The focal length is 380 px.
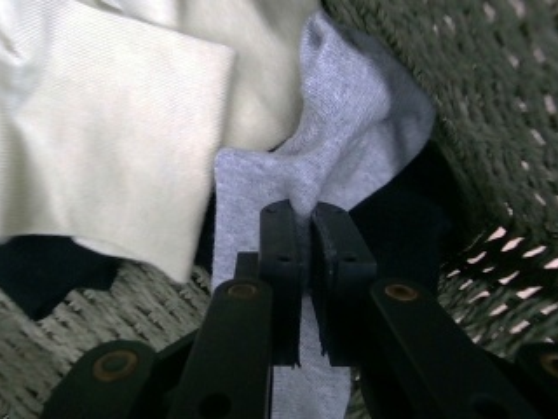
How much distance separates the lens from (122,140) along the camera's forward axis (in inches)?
4.94

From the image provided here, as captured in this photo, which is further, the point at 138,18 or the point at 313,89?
the point at 138,18

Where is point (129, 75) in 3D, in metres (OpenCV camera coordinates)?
(-0.048, -0.043, 0.120)

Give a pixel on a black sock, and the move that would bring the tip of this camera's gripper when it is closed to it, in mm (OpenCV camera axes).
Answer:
(37,266), offset (-94, 14, 23)

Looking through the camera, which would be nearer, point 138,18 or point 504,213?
point 138,18

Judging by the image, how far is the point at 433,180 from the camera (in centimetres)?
15.1

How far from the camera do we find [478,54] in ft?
0.360

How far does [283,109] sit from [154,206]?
0.187 feet

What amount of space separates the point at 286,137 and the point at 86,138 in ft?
0.224

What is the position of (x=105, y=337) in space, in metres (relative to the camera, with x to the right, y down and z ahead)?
(-0.084, 0.062, 0.181)

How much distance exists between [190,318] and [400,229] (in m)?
0.113

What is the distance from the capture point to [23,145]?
122 mm

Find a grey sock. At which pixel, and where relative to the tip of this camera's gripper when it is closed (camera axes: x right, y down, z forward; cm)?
(353,123), offset (1.3, -2.8, -1.9)

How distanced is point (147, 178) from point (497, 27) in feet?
0.365

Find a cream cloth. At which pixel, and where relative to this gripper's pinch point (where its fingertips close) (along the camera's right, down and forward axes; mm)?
(100, 138), offset (-65, -30, 12)

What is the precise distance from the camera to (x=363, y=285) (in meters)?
0.074

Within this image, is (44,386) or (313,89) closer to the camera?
(313,89)

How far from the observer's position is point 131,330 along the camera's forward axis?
0.180 metres

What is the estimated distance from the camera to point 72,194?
0.427ft

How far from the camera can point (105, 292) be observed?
174 millimetres
